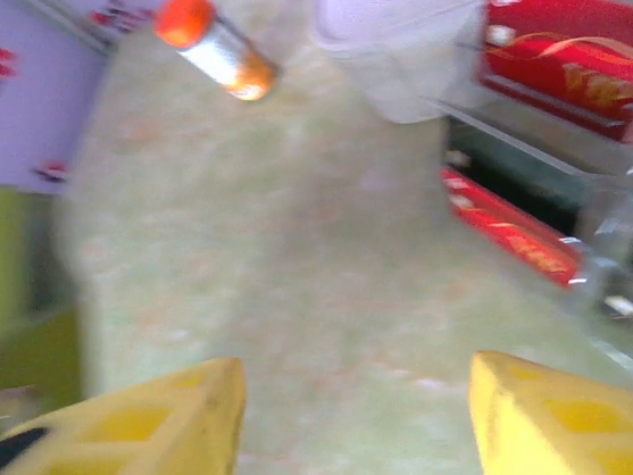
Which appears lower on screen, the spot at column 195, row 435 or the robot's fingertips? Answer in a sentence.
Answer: The spot at column 195, row 435 is lower in the photo.
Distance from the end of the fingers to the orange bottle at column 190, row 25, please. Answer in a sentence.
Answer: From the end effector fingertips to the orange bottle at column 190, row 25 it is 0.35 m.
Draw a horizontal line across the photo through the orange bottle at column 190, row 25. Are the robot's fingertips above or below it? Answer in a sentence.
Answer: The robot's fingertips appear below the orange bottle at column 190, row 25 in the photo.
